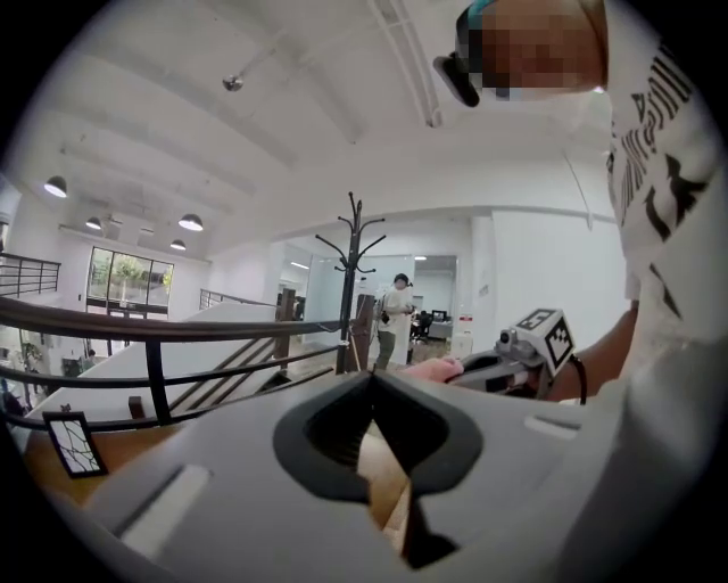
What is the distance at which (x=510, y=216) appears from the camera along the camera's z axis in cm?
124.9

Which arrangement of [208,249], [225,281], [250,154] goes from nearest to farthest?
1. [250,154]
2. [225,281]
3. [208,249]

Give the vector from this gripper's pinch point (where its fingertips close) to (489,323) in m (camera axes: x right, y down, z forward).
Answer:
(1.153, 0.278, 1.311)

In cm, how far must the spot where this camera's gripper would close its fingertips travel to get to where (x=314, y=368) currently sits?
308.6

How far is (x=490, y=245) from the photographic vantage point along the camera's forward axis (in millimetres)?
1489

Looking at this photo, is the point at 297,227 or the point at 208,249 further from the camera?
the point at 208,249

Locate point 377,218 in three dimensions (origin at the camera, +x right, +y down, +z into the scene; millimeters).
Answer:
(108, -817, 1884)

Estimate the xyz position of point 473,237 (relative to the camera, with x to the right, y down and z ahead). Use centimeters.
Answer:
(192.9, -94.4, 277.1)

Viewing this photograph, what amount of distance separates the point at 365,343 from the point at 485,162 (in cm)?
234.7

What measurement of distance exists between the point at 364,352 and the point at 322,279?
3.155 m

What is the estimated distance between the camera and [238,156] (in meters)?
2.336

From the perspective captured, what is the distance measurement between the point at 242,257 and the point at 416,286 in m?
4.691

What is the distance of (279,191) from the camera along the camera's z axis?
2.919m

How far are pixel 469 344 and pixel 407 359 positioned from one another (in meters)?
1.817

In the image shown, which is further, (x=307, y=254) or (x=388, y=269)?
(x=307, y=254)

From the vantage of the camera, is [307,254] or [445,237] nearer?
[445,237]

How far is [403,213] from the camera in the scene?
1.711m

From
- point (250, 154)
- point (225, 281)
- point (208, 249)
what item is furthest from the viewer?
point (208, 249)

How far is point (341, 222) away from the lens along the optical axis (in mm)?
2084

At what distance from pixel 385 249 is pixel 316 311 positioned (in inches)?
93.27

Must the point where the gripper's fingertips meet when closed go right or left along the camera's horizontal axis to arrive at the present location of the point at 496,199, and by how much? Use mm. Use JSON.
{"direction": "right", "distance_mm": 1186}

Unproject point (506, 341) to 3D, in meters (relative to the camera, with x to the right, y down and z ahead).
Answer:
(0.212, 0.079, 0.214)

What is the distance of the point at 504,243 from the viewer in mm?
1264

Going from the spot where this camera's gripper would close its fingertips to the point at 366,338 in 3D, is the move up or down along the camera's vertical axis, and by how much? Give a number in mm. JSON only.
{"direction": "down", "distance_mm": 492}

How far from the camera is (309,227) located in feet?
7.569

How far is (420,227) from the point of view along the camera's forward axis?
3528mm

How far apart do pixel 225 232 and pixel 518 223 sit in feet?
20.871
